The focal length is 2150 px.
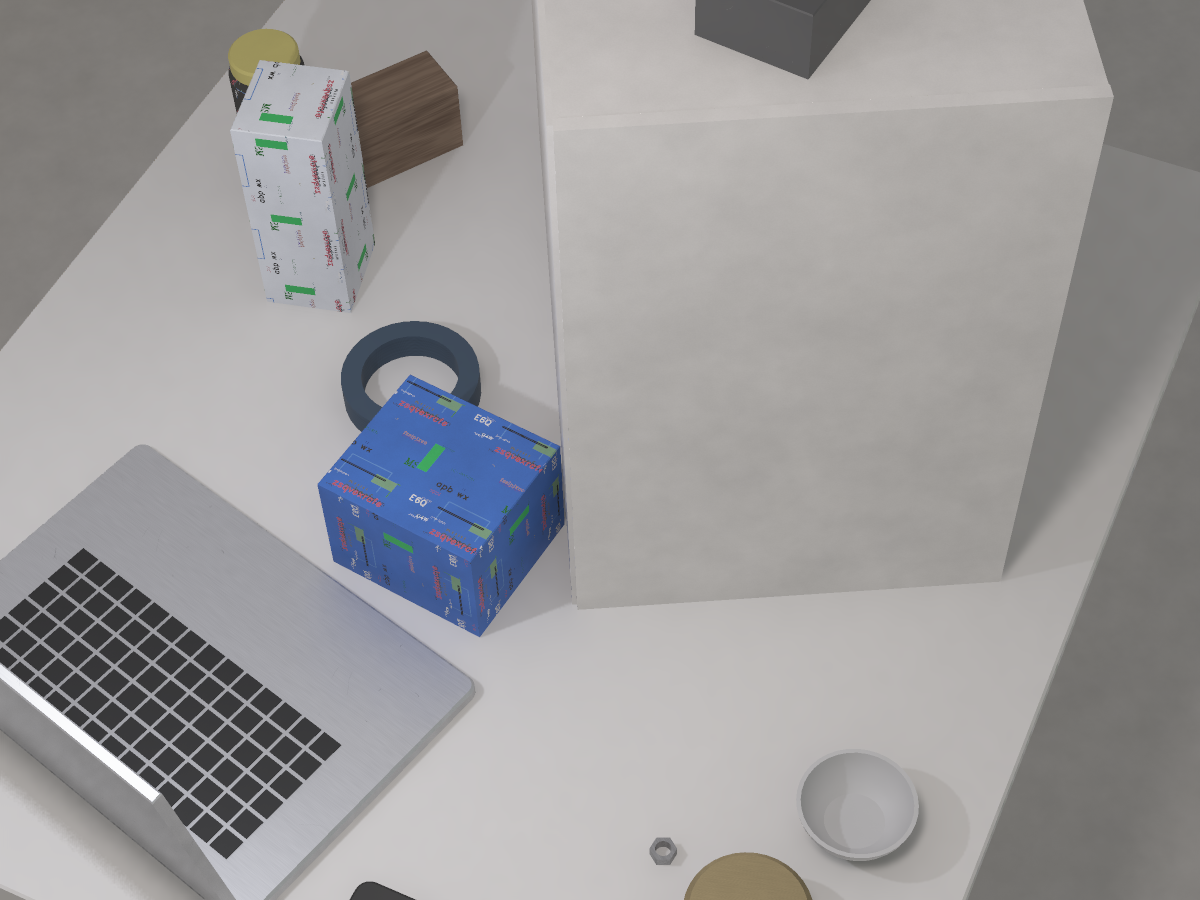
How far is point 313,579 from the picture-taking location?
5.135 feet

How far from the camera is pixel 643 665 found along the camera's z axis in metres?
1.530

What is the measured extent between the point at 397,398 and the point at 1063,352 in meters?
0.534

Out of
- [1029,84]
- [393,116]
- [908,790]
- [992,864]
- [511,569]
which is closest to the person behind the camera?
[1029,84]

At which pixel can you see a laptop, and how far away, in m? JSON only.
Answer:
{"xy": [207, 680], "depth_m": 1.514}

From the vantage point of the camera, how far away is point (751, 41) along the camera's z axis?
3.929 feet

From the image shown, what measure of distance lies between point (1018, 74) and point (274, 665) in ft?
2.208

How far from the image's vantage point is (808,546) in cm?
151.4

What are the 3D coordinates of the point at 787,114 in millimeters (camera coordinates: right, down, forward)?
(103, -184, 1179)

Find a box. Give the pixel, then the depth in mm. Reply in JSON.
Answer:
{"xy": [443, 504], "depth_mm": 1497}

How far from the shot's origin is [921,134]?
119.6 centimetres

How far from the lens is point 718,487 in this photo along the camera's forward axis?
1450mm

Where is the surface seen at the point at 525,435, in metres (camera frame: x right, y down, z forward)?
(-0.053, -0.010, 1.532)

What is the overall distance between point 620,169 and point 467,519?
368mm

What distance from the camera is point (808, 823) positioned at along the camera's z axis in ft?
4.700

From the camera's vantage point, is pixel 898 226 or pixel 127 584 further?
pixel 127 584

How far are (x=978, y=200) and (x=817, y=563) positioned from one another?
37.3 centimetres

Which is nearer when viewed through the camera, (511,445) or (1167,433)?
(511,445)

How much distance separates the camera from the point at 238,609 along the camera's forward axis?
1.551m
